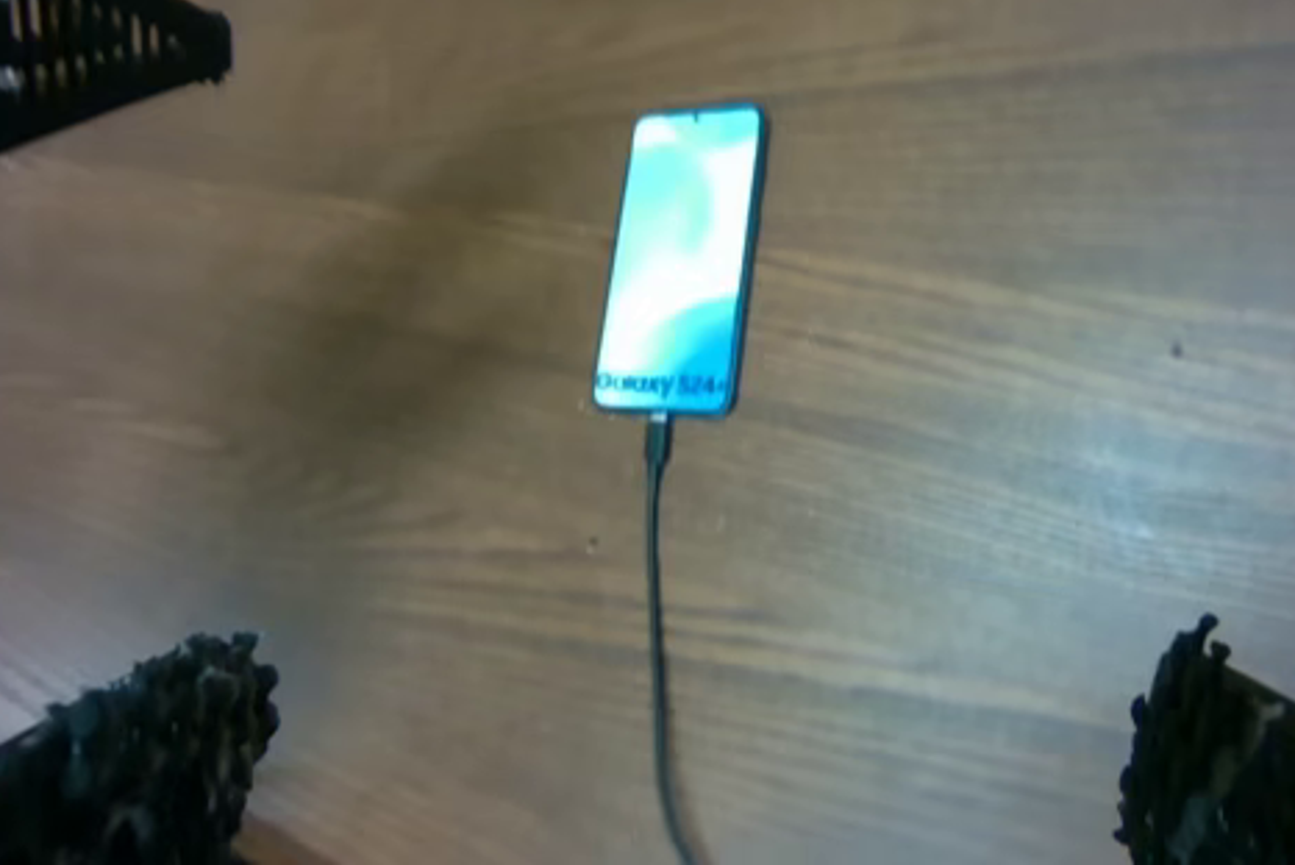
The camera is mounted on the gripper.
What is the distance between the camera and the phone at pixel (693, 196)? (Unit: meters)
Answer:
I'd estimate 0.453 m.
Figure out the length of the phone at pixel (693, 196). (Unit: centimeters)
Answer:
Somewhere around 15.7 cm.
